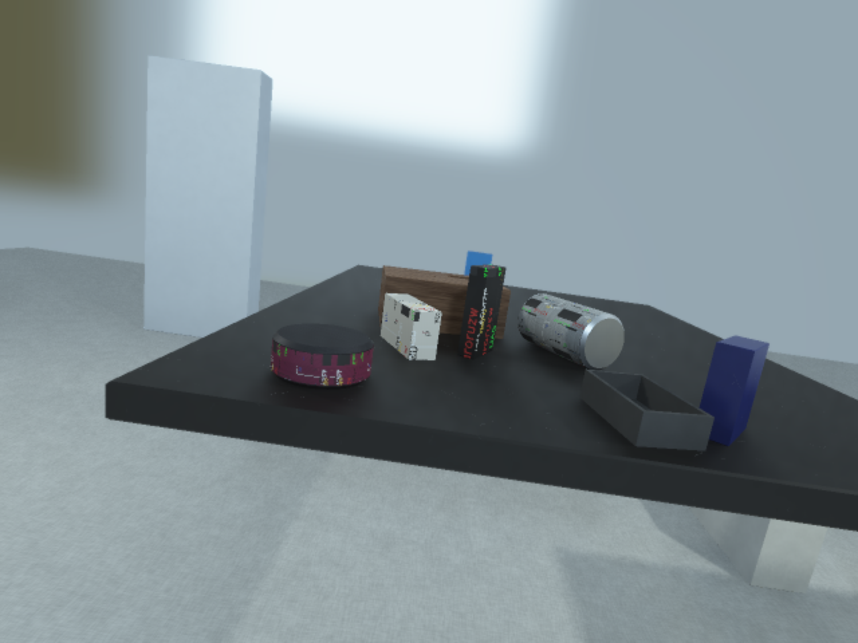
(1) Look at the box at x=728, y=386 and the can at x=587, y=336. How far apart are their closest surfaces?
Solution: 13.0 cm
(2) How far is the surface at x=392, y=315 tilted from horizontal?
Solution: 90 degrees
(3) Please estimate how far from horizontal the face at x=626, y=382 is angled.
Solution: 90 degrees
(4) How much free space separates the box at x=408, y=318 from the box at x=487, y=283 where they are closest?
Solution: 3.6 cm
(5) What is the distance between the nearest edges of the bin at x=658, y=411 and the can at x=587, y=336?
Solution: 8.2 cm
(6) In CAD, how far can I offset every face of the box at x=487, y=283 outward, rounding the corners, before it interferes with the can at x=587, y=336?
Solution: 5.8 cm
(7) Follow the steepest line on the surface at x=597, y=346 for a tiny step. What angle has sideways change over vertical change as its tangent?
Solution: 0 degrees
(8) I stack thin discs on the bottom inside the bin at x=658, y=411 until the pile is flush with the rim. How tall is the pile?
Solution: 2.4 cm
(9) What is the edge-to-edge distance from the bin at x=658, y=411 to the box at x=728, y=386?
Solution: 1.0 cm
